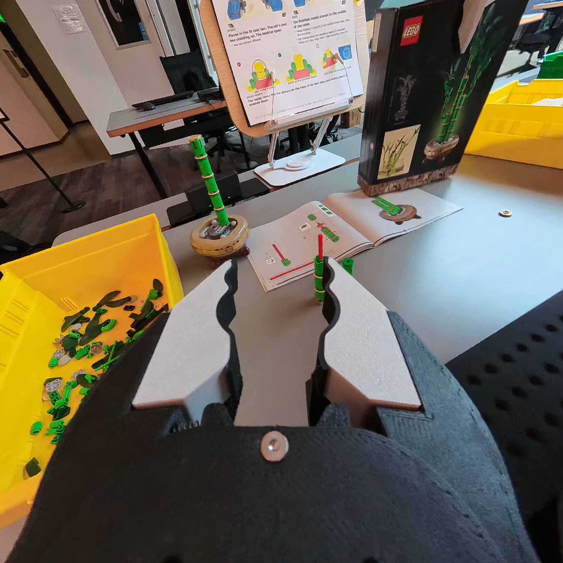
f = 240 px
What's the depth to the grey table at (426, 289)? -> 31.6 cm.
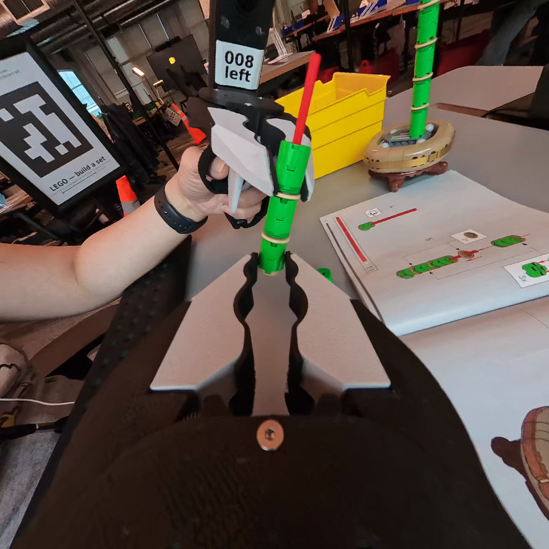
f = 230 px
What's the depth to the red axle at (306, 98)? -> 10.6 cm.
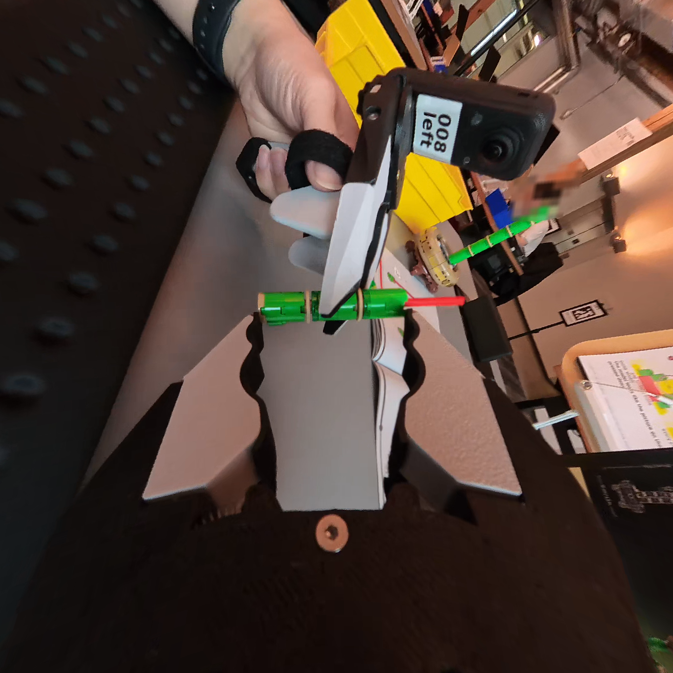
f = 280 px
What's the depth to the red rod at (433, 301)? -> 15.1 cm.
